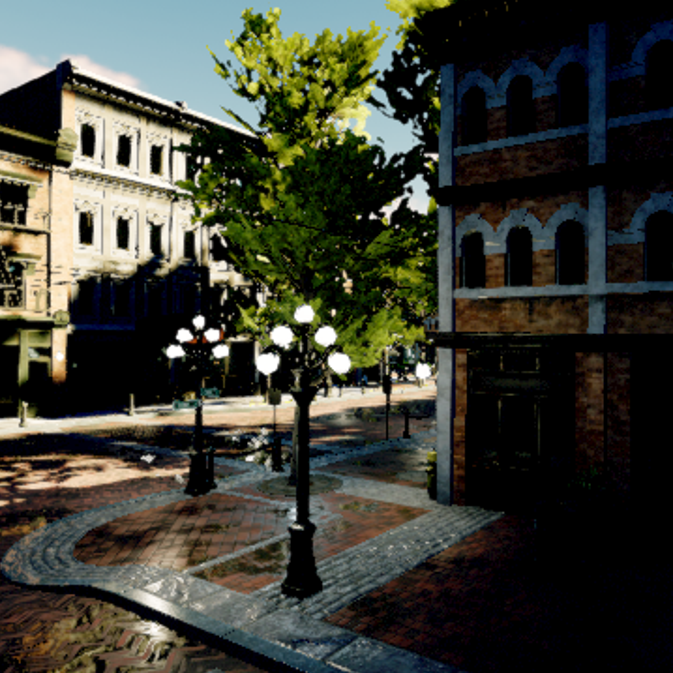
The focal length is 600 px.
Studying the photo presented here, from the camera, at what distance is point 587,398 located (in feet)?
31.9

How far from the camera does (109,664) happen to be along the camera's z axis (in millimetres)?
6755

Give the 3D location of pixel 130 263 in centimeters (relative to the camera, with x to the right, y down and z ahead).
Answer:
(-906, -334, 2899)

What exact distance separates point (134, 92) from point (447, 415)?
23547 millimetres

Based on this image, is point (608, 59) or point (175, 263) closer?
point (608, 59)

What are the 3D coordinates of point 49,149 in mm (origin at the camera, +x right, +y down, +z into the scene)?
(-11024, -7416, 25717)

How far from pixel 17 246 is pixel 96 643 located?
2140cm

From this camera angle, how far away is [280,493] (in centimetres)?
1288

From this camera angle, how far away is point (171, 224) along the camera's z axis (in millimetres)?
30488

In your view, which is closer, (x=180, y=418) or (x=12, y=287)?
(x=12, y=287)

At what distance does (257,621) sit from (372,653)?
5.07 feet

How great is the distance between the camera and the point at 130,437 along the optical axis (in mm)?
21455

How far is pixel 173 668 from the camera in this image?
659 cm

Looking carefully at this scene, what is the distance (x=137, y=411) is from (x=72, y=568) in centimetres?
1874

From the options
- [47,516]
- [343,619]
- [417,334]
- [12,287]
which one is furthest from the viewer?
[417,334]

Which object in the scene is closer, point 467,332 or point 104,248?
point 467,332

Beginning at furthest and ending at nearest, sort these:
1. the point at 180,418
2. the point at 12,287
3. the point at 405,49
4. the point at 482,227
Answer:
the point at 180,418 → the point at 12,287 → the point at 405,49 → the point at 482,227

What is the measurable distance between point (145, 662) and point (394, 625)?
266cm

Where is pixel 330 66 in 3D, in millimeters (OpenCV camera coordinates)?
(-40, -5063, 11348)

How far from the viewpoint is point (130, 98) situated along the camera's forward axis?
1123 inches

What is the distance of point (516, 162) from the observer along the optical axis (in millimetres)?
10786

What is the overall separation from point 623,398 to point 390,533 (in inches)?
178

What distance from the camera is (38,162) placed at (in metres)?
25.5
